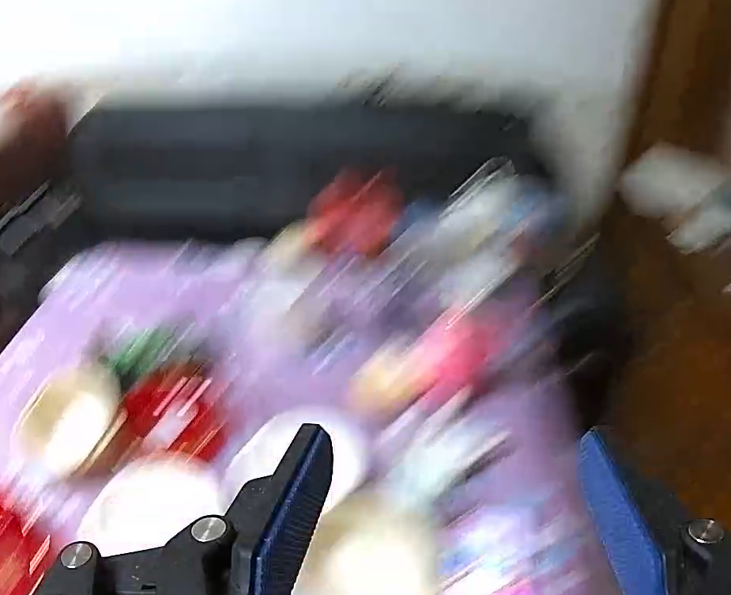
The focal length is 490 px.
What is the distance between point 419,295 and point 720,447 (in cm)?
74.1

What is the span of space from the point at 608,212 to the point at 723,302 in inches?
29.75

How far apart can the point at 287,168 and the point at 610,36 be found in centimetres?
129.9

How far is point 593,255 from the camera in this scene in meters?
1.358

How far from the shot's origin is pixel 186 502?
1.622 feet

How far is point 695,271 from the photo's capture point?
962mm

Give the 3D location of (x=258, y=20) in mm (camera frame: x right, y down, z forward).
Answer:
(-438, -1017, 1570)

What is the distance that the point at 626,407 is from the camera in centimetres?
124.2

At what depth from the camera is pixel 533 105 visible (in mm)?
1570

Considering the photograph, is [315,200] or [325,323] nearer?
[325,323]

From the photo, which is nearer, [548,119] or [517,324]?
[517,324]

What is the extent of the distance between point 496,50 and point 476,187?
1.817ft

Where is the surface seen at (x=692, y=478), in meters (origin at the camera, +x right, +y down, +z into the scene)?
(0.750, 0.433, 0.890)

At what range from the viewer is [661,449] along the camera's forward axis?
3.401 ft

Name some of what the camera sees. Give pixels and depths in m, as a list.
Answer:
- white plate [149, 505]: 0.488 m
- cream bowl [375, 566]: 0.461 m

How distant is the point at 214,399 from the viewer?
0.641 meters

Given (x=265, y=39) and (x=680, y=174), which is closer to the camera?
(x=680, y=174)

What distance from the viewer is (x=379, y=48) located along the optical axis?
5.291ft
